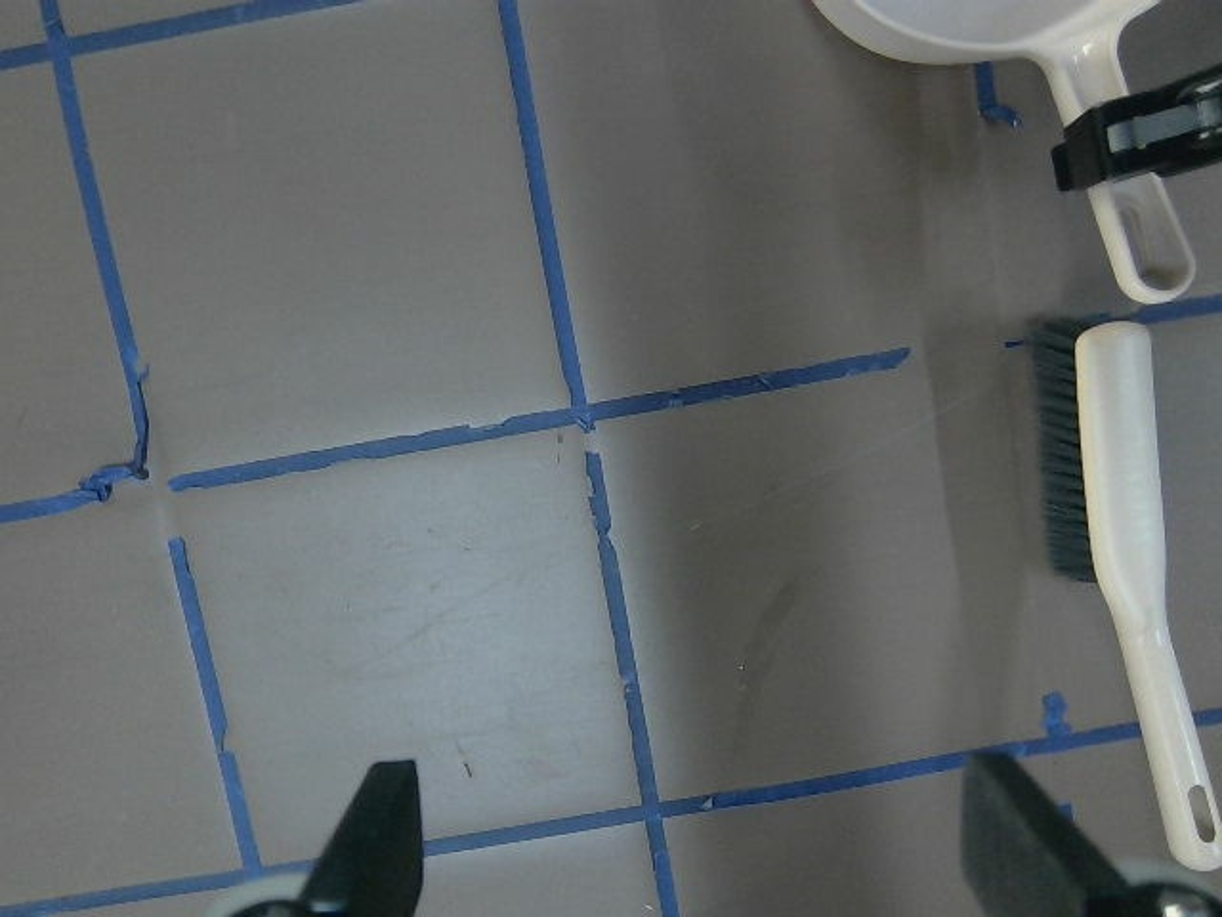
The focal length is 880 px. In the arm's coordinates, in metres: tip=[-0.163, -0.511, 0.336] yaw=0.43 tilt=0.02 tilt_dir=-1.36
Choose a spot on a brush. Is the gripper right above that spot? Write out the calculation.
Brush: at (1093, 367)
Going straight down, the gripper lands at: (640, 489)
Error right in the image ≈ 0.229 m
Error up in the image ≈ 0.068 m
Image right, in the arm's axes = (cos(yaw), sin(yaw)) = (cos(0.43), sin(0.43)) = (0.909, 0.417)
Image up, in the arm's axes = (-sin(yaw), cos(yaw)) = (-0.417, 0.909)
Move = error right × image right + error up × image up = 0.229 × (0.909, 0.417) + 0.068 × (-0.417, 0.909) = (0.180, 0.157) m
Target = tip + move = (-0.163, -0.511) + (0.180, 0.157) = (0.017, -0.354) m
Length of the move = √(0.180² + 0.157²) = 0.239 m
Lined up (within 0.02 m)? 0.239 ≥ 0.02, so no
